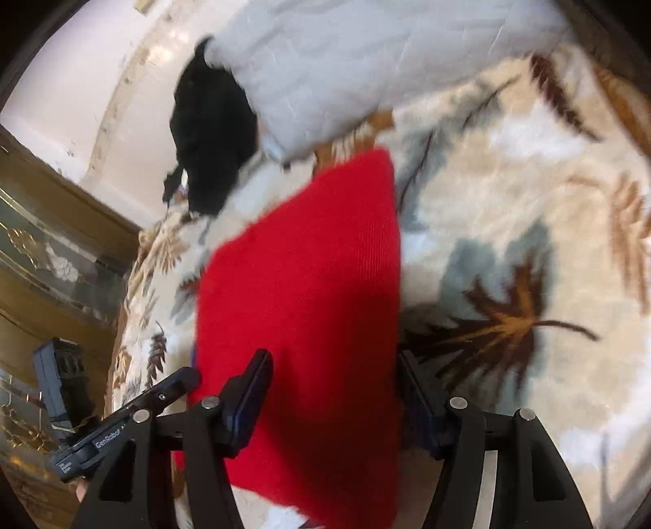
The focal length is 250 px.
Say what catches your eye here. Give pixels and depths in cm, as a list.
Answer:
- red garment (305, 293): 15.3 cm

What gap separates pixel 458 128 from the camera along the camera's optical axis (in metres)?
0.176

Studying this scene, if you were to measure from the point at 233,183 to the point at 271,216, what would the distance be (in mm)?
306

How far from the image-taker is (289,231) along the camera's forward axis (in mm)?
189

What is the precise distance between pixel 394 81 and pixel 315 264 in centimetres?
24.3

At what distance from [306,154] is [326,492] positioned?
1.186 ft

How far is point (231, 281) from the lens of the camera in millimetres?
201

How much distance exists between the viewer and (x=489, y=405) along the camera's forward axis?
3.95 inches

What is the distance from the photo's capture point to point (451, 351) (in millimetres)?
126

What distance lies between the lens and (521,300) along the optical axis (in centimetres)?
11.3

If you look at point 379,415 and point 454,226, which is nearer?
point 379,415

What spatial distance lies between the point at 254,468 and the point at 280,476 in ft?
0.073

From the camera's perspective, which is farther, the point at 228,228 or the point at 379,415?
the point at 228,228

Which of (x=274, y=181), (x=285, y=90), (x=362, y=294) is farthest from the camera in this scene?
(x=274, y=181)

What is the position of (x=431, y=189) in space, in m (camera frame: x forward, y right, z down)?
(0.186, 0.084, -0.082)

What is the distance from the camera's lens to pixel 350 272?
0.144 metres

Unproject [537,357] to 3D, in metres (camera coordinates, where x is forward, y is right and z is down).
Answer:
(0.096, 0.111, 0.038)

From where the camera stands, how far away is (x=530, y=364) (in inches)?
3.80
